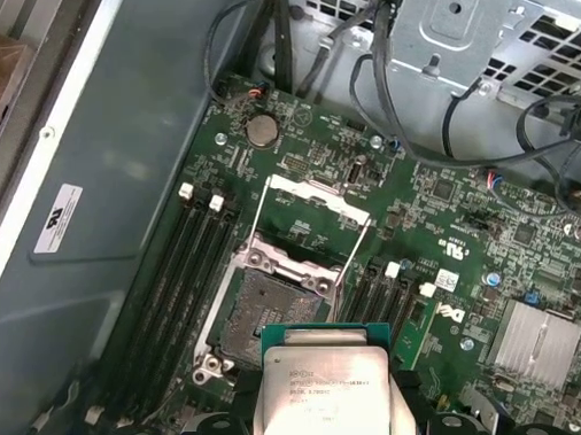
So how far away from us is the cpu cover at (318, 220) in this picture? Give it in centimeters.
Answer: The cpu cover at (318, 220) sits about 29.4 cm away.
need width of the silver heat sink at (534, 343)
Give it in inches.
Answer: Something like 1.8 in.
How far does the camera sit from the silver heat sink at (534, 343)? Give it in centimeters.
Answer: Roughly 27.7 cm from the viewpoint.
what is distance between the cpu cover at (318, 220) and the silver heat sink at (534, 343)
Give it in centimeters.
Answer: Just about 15.2 cm.
